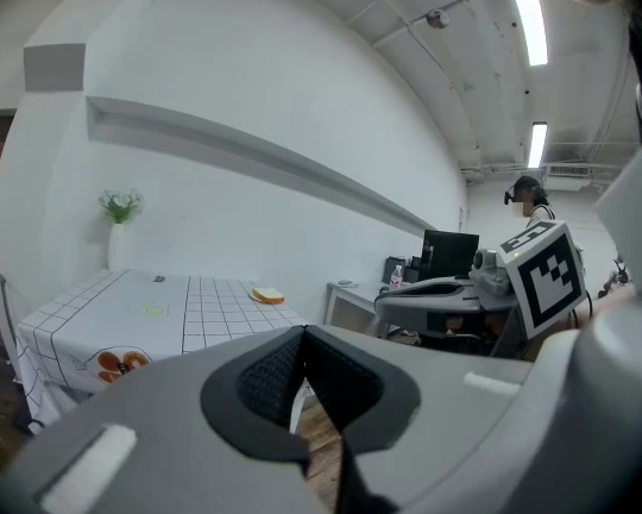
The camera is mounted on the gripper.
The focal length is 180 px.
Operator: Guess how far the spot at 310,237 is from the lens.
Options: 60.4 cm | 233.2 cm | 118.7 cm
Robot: 118.7 cm
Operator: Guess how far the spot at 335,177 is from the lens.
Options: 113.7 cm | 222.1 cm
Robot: 113.7 cm
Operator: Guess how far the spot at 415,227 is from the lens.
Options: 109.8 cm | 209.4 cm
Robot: 209.4 cm
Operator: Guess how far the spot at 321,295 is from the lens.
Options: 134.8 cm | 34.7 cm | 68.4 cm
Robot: 134.8 cm
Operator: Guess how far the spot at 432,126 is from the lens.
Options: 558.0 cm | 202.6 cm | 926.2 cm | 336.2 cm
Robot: 202.6 cm
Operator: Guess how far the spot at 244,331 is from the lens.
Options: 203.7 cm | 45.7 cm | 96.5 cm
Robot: 45.7 cm
